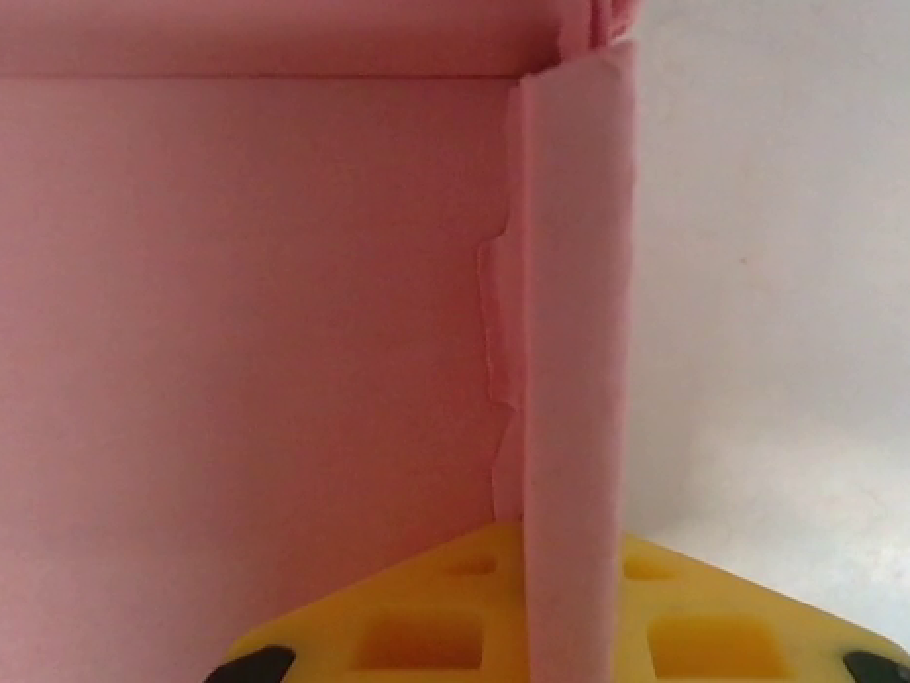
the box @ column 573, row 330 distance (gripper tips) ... 2.2 in
